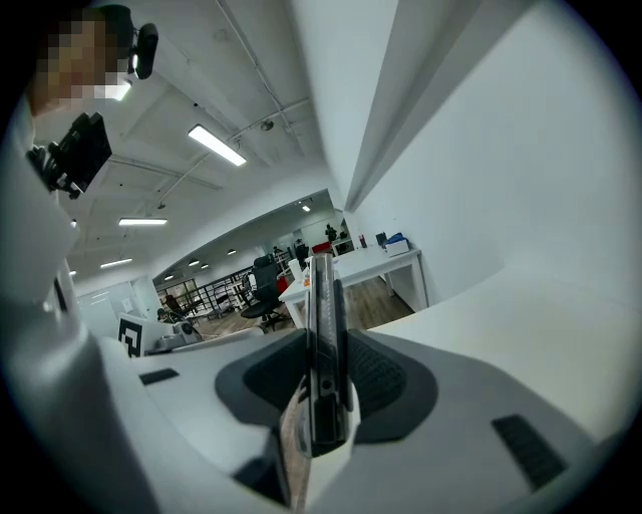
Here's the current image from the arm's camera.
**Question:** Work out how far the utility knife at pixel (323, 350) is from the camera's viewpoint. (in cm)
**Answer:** Approx. 10 cm

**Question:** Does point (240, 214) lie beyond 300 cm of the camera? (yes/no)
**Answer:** Yes

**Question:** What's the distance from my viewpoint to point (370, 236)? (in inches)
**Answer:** Approx. 89 in

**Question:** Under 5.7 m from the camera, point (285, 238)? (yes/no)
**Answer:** Yes

